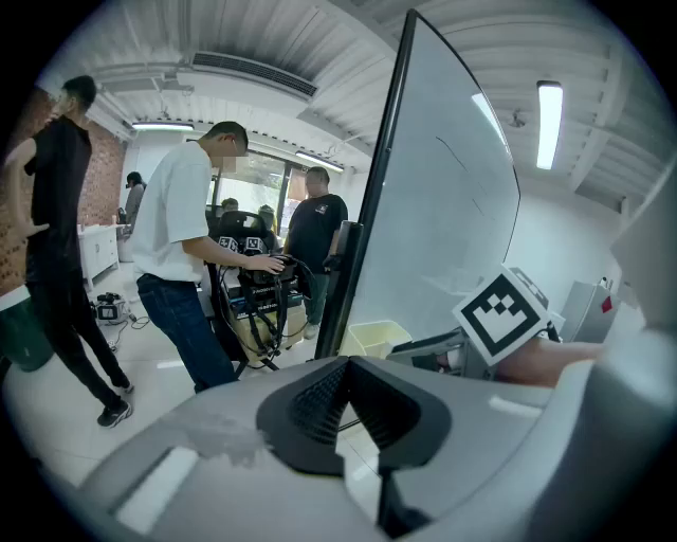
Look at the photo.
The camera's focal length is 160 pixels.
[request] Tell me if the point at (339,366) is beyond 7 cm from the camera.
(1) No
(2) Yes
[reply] 2
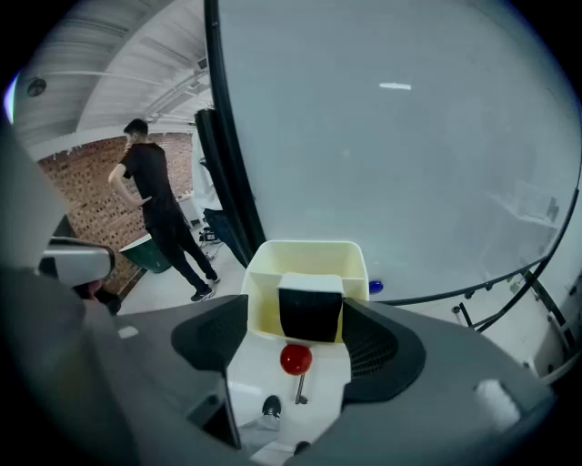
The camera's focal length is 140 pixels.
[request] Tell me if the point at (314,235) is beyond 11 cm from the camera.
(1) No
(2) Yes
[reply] 2
